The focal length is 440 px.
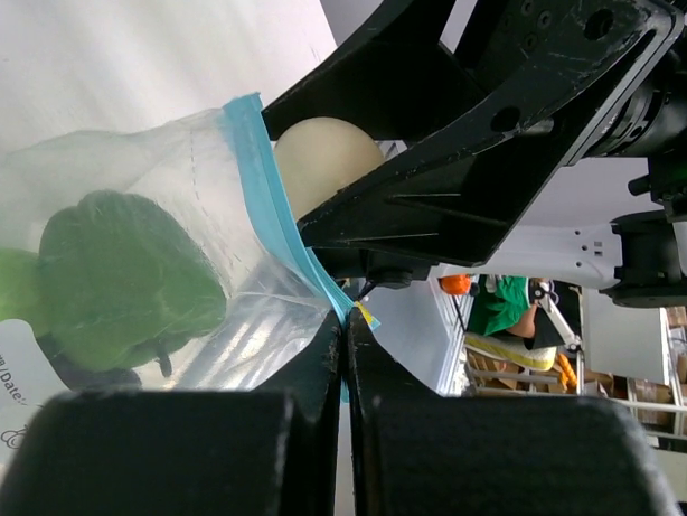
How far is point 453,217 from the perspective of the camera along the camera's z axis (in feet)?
0.573

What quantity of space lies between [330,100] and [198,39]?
0.274 metres

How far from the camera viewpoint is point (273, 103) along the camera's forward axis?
202 millimetres

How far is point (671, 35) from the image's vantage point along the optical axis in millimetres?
122

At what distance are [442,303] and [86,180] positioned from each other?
2.551 feet

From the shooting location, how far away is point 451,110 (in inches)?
7.98

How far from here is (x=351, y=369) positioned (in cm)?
9.3

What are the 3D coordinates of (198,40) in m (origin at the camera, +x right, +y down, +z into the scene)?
(-0.135, -0.203, 0.409)

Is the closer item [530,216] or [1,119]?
[1,119]

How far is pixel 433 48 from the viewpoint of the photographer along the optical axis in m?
0.202

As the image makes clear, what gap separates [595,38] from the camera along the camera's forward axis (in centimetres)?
12.5

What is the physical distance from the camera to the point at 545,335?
1552 millimetres

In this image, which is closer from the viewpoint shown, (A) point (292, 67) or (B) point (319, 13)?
(A) point (292, 67)

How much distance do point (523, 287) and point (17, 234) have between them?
1.419 meters

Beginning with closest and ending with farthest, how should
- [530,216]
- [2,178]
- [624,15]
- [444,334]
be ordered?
[624,15] → [2,178] → [530,216] → [444,334]

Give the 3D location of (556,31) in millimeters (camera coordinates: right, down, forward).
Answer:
(65, -68, 131)

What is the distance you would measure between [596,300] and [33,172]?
110.9 cm
